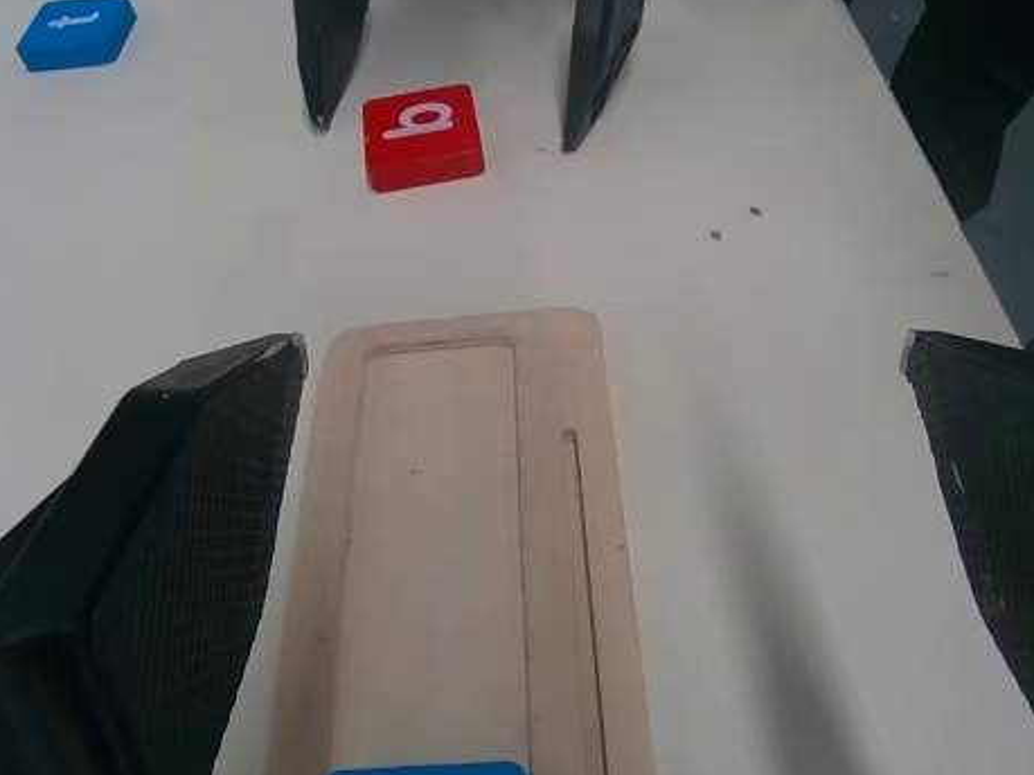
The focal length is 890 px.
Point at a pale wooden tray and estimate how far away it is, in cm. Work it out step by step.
Location: (460, 627)
Opposite edges: (293, 564), (627, 564)
Apparent span = 627 - 293 = 334 px
True span: about 6.3 cm
Depth = focal length * true span / apparent span = 890 * 6.3 / 334 = 16.8 cm
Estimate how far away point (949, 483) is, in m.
0.09
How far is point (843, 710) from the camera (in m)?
0.14
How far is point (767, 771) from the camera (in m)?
0.14
